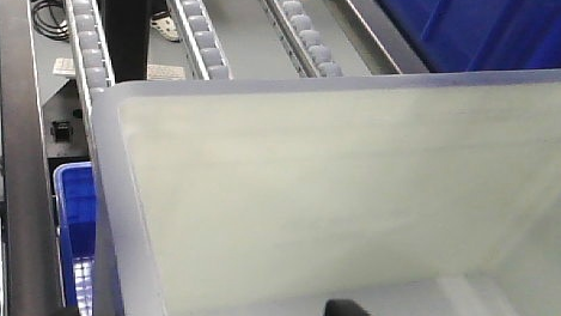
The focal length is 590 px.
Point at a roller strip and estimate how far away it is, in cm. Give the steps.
Position in the image: (310, 54)
Opposite edges: (271, 22), (300, 5)
Apparent size = √((300 - 271)² + (22 - 5)²) = 34 px
Physical size ≈ 4.4 cm
Distance = focal length · physical size / apparent size = 590 · 4.4 / 34 = 76.4 cm
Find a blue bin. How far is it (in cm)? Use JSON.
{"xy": [480, 0], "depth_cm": 66.3}
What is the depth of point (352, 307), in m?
0.112
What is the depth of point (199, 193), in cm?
35.5
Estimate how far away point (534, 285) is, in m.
0.508
